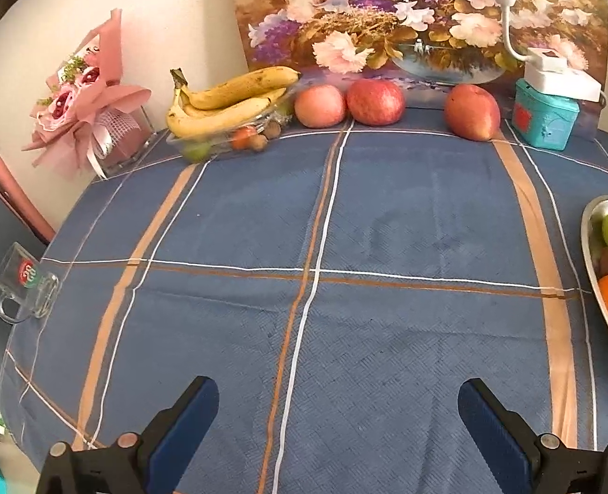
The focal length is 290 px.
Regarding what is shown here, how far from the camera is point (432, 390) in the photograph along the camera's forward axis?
15.3cm

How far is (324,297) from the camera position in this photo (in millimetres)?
215

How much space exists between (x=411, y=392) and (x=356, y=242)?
0.129 meters

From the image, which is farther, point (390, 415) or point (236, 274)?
point (236, 274)

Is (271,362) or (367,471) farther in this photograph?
(271,362)

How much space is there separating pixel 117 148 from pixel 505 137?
0.686m

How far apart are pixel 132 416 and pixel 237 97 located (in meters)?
0.395

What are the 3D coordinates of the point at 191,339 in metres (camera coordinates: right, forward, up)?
(-0.096, 0.219, -0.074)

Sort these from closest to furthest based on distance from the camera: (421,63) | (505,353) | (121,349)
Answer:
1. (505,353)
2. (121,349)
3. (421,63)

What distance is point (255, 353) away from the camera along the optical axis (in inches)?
7.85

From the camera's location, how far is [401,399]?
15.5 cm

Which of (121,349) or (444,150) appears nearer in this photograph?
(121,349)

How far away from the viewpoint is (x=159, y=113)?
21.67 inches

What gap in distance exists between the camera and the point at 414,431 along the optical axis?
13.9 centimetres

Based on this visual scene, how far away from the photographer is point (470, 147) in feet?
0.945

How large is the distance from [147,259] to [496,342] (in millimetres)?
347

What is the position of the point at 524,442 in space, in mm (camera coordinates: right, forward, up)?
(60, 48, -51)

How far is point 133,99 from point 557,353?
628 millimetres

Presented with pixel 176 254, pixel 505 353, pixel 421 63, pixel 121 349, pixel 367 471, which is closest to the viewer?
pixel 367 471

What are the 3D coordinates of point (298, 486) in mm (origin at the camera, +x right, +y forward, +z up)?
(-8, 133, -145)

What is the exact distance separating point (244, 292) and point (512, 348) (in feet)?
0.699

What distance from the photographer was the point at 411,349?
6.83 inches

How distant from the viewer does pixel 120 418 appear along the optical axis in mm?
187
